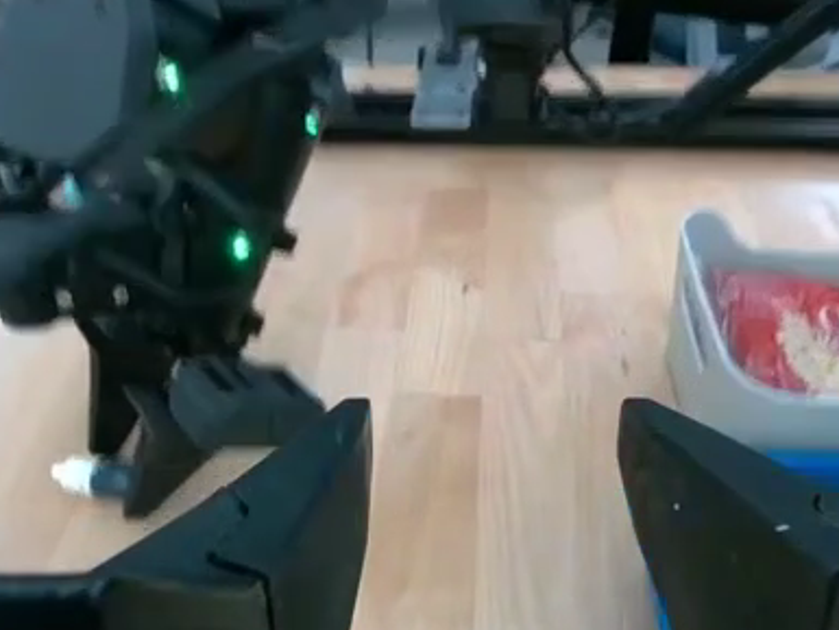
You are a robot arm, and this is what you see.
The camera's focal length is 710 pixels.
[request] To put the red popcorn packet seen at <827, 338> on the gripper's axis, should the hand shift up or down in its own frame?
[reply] down
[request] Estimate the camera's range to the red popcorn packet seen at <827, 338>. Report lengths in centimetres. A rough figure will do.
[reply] 35
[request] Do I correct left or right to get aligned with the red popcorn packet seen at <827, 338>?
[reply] right
